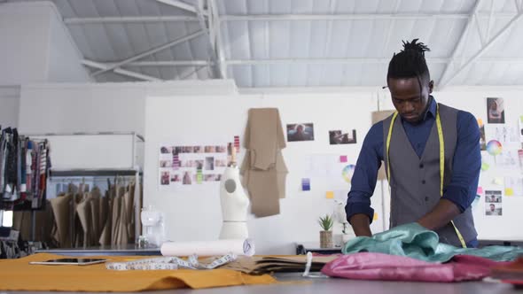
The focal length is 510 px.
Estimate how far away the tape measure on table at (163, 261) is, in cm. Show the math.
Opposite edges: (106, 264), (231, 261)
Physical span: about 26.4 cm
Span in the image = sqrt((231 - 106)^2 + (264 - 261)^2) = 125 px
Depth = focal length * physical span / span in the image = 510 * 26.4 / 125 = 107.7 cm
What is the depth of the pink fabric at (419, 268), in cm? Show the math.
Opposite edges: (324, 264), (490, 270)
Physical span: about 28.1 cm
Span in the image = sqrt((490 - 324)^2 + (270 - 264)^2) = 166 px
Depth = focal length * physical span / span in the image = 510 * 28.1 / 166 = 86.3 cm
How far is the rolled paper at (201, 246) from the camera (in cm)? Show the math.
Opposite edges: (160, 248), (254, 246)
Physical span: about 28.7 cm
Span in the image = sqrt((254 - 160)^2 + (248 - 246)^2) = 94 px
Depth = focal length * physical span / span in the image = 510 * 28.7 / 94 = 155.7 cm
